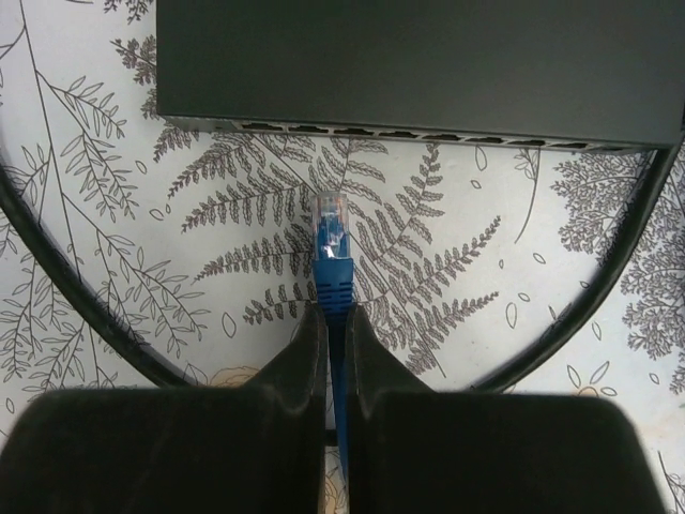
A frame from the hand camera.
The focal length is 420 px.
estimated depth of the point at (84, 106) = 14 cm.
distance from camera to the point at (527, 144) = 14 cm.
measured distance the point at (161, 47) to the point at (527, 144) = 12 cm.
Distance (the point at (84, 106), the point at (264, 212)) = 7 cm.
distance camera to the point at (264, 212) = 15 cm.
